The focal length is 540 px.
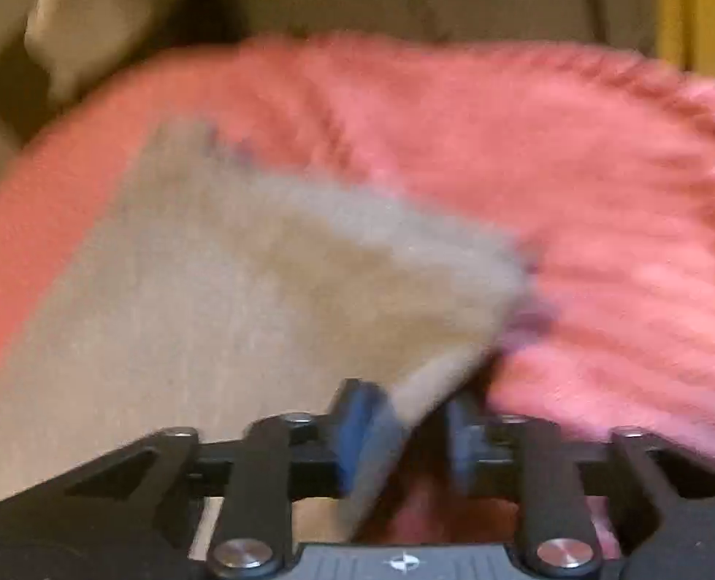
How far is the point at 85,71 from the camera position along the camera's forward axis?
1228 mm

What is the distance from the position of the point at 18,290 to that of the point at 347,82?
0.956ft

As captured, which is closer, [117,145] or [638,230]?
[638,230]

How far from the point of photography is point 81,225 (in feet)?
1.222

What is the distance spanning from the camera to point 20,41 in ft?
3.930

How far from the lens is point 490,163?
229 millimetres

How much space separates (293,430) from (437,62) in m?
0.280

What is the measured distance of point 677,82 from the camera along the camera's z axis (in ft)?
0.692

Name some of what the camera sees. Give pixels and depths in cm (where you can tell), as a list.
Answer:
- pants (223,283)
- bedspread (689,225): 16.6 cm

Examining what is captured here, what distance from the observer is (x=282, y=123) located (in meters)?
0.328

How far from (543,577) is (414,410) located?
0.242ft

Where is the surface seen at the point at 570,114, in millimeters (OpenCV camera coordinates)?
(96, -79, 229)

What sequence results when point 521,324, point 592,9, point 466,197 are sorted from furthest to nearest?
point 592,9 → point 466,197 → point 521,324

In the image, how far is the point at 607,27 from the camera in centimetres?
77.0

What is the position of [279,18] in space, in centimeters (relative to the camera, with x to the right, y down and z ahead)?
(-22.6, -74.1, 138.4)

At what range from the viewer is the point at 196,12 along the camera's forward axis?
4.552 feet

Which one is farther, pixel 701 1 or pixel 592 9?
pixel 592 9

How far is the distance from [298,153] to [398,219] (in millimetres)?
144
